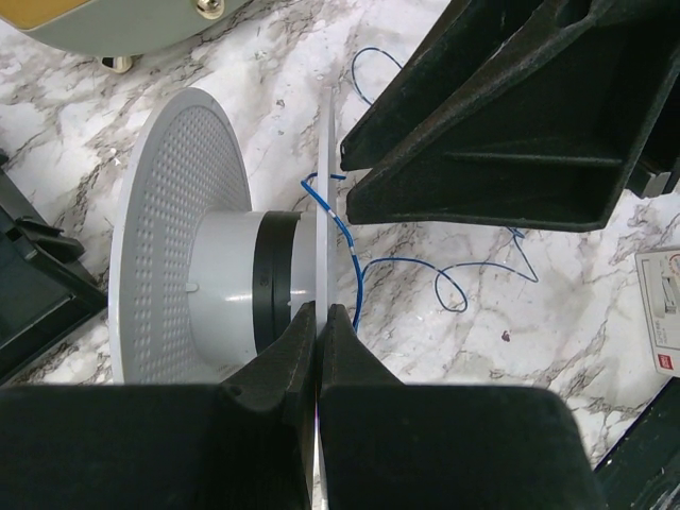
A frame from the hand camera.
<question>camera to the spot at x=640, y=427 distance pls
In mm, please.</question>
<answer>371 mm</answer>
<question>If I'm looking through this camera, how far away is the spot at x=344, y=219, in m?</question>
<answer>0.347 m</answer>
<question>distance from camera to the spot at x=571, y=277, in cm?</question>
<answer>37.2 cm</answer>
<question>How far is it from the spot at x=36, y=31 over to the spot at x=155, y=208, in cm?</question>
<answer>17.9 cm</answer>
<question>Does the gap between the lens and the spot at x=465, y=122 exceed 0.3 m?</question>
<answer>no</answer>
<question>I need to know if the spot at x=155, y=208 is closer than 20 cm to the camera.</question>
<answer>yes</answer>
